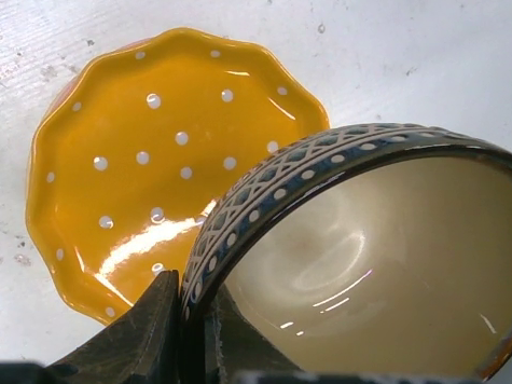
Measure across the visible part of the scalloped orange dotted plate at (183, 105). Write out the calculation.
Real size ≈ 17.7 cm
Edges: (43, 258), (258, 46)
Apparent size = √((258 - 43)² + (258 - 46)²) = 302 px
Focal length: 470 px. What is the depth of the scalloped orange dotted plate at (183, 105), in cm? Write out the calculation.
Distance = focal length · real size / apparent size = 470 · 17.7 / 302 = 27.5 cm
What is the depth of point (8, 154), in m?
0.305
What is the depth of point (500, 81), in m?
0.419
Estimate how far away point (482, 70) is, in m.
0.410
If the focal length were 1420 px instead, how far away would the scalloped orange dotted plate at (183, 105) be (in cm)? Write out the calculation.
Distance = focal length · real size / apparent size = 1420 · 17.7 / 302 = 83.2 cm
